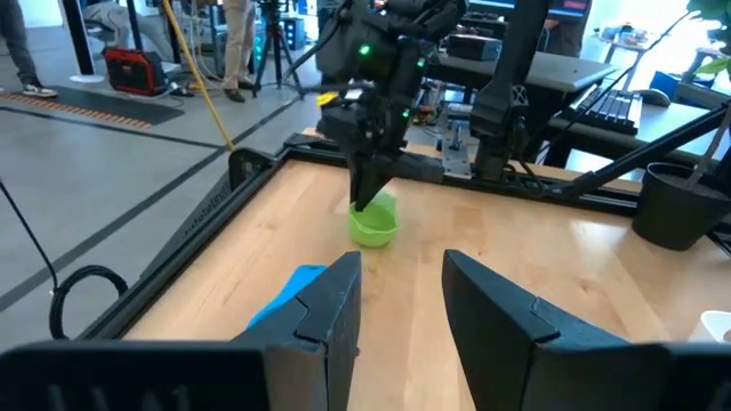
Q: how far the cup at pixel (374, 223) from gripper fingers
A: 38.5 centimetres
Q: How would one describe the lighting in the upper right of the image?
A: The upper right is very bright, with some background areas washed out.
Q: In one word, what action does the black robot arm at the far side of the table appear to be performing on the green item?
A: Grasping
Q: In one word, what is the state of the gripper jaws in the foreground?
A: Open
